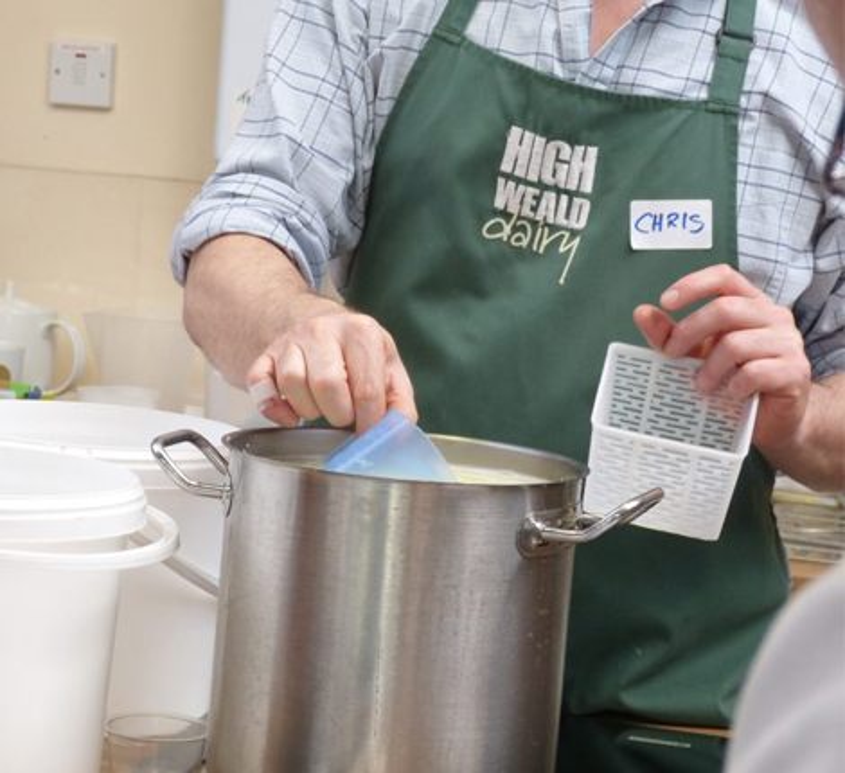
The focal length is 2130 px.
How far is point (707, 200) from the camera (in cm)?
171.0
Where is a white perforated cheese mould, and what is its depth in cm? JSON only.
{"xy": [666, 441], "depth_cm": 145.4}
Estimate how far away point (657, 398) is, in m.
1.584
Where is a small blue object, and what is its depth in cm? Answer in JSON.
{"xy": [392, 453], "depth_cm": 135.7}
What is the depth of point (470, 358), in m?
1.695
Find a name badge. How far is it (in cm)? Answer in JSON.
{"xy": [673, 225], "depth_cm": 170.4}
